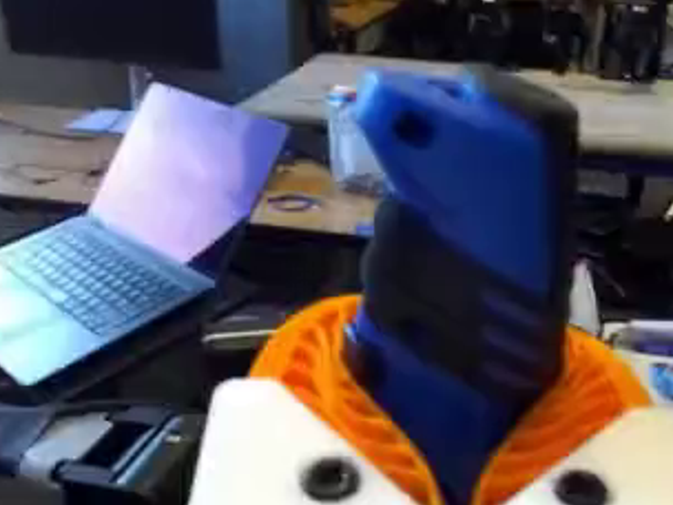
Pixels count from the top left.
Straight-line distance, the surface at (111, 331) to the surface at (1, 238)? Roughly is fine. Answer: 44 inches
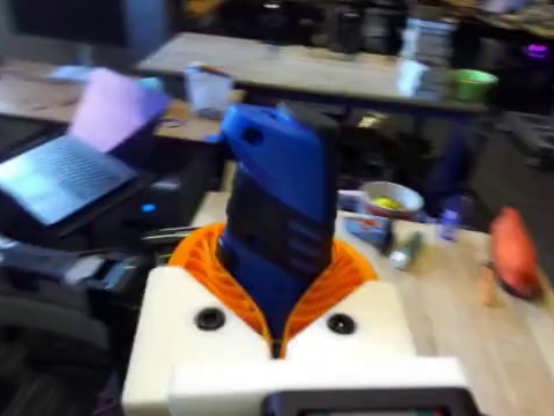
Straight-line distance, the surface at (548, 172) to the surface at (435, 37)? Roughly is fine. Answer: 61 inches
